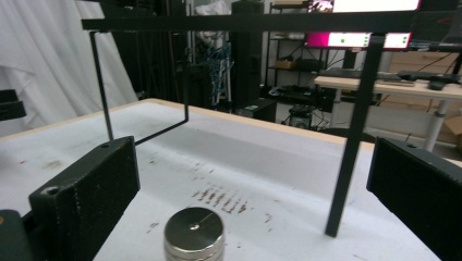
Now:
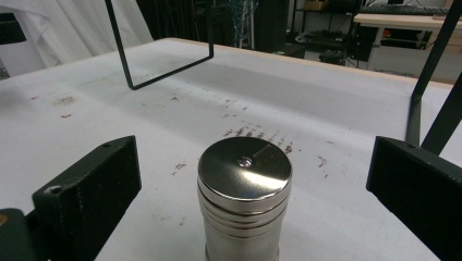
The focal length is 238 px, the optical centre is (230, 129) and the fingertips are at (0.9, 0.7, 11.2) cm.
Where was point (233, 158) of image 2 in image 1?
[187, 223]
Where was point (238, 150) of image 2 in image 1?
[191, 217]
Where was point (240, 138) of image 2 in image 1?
[194, 209]
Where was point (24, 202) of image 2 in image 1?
out of view
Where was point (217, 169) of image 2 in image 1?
[176, 230]
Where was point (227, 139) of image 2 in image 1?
[185, 209]
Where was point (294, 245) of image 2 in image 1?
out of view
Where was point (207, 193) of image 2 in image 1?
[169, 247]
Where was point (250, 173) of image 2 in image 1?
[196, 233]
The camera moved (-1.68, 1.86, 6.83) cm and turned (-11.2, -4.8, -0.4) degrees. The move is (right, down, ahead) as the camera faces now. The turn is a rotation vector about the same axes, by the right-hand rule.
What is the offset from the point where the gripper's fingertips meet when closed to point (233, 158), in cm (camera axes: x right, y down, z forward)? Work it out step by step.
Same point in image 1: (187, 223)
Lens distortion: small
Corrected for the turn = (187, 223) rotated by (11.2, 4.8, 0.4) degrees = (209, 172)
Parallax in x = 209 − 233 = -24 px
Pixels from centre = 209 − 230 = -21 px
Depth = (focal length × move right − pixels from centre × move ahead) ÷ parallax = (238 × (-1.68) − (-21) × 6.83) ÷ (-24) = (-399.84 − (-143.43)) ÷ (-24) = -256.41 ÷ (-24) = 10.7 cm
Right of the camera = (x − centre x) × depth ÷ focal length = (233 − 230) × 10.7 ÷ 238 = 0.1 cm
Down from the camera = (y − centre y) × depth ÷ focal length = (158 − 129) × 10.7 ÷ 238 = 1.3 cm
From the fingertips = (right, down, depth) − fingertips = (0.1, 1.3, 10.7) − (0.9, 0.7, 11.2) = (-0.8, 0.6, -0.5) cm
Is that point where the fingertips would close? yes
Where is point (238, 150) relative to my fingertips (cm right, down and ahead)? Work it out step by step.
Same point in image 1: (191, 217)
Lens distortion: small
Corrected for the turn = (191, 217) rotated by (11.2, 4.8, 0.4) degrees = (212, 166)
Parallax in x = 212 − 238 = -26 px
Pixels from centre = 212 − 230 = -18 px
Depth = (focal length × move right − pixels from centre × move ahead) ÷ parallax = (238 × (-1.68) − (-18) × 6.83) ÷ (-26) = (-399.84 − (-122.94)) ÷ (-26) = -276.9 ÷ (-26) = 10.6 cm
Right of the camera = (x − centre x) × depth ÷ focal length = (238 − 230) × 10.6 ÷ 238 = 0.4 cm
Down from the camera = (y − centre y) × depth ÷ focal length = (150 − 129) × 10.6 ÷ 238 = 0.9 cm
From the fingertips = (right, down, depth) − fingertips = (0.4, 0.9, 10.6) − (0.9, 0.7, 11.2) = (-0.5, 0.2, -0.6) cm
Is that point where the fingertips would close? yes
